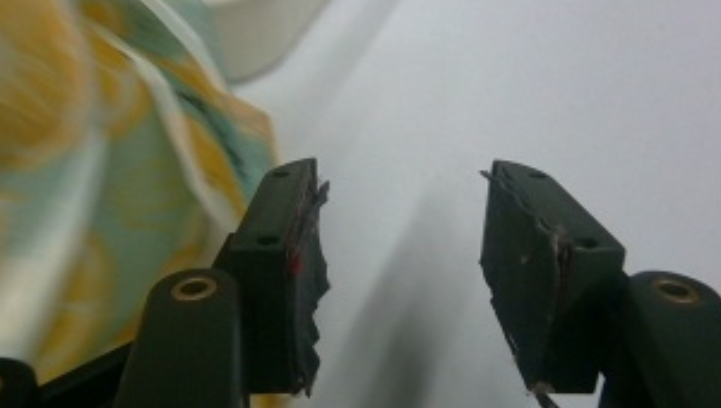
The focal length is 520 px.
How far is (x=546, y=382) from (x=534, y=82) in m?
0.118

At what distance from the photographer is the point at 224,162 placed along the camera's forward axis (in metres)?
0.107

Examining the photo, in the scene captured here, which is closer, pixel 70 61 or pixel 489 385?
pixel 70 61

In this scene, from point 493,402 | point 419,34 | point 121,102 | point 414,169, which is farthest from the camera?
point 419,34

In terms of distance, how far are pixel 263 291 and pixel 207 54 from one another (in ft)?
0.243

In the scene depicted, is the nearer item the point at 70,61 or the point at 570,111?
the point at 70,61

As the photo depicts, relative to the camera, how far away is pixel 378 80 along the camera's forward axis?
0.561ft

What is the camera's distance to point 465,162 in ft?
0.516

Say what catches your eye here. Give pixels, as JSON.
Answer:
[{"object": "soft folded cloth", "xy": [49, 176]}]

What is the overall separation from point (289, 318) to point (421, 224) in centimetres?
7.9

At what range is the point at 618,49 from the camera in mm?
180

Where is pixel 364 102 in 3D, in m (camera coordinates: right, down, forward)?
(0.001, -0.033, 0.167)

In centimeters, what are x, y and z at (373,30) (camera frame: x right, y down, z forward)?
(0.5, -6.1, 18.1)

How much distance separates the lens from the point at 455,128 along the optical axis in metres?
0.163

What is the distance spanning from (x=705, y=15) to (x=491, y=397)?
0.163 meters

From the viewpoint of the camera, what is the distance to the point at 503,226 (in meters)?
0.093

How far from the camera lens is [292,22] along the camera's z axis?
175 mm

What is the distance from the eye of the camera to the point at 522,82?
0.172m
